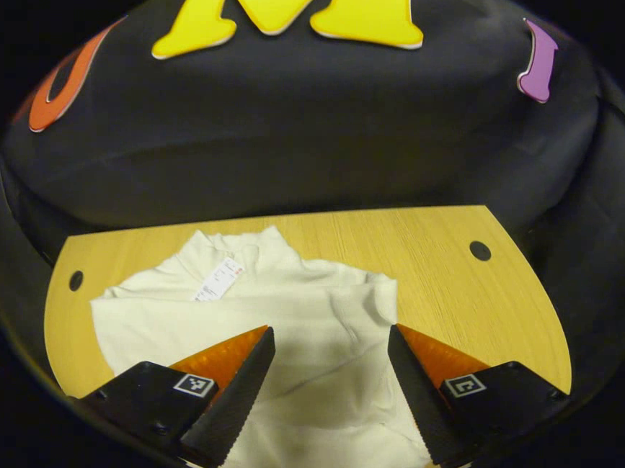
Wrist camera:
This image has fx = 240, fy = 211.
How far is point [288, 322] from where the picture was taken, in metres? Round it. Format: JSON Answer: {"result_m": 0.30}
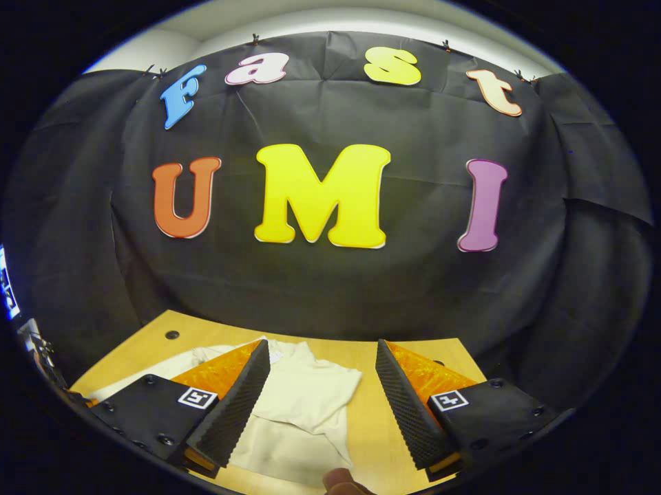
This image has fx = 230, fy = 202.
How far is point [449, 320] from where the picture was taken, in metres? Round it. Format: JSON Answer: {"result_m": 0.66}
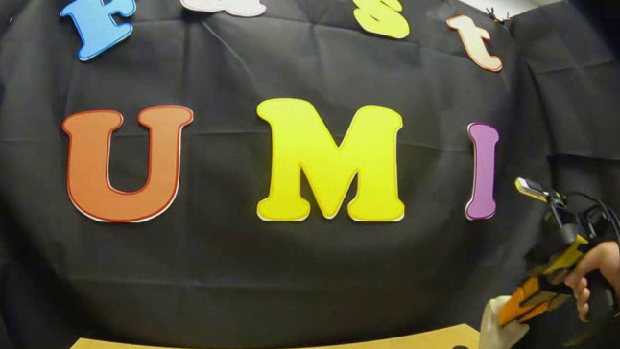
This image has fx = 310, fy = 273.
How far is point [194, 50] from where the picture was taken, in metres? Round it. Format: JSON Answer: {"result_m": 0.64}
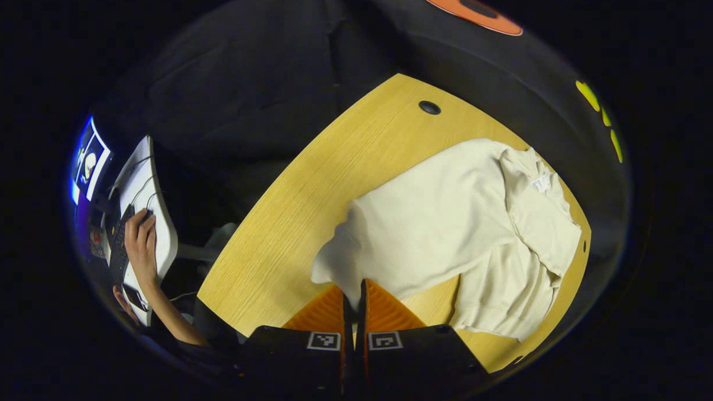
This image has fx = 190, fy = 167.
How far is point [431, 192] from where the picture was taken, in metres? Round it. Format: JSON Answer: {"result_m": 0.27}
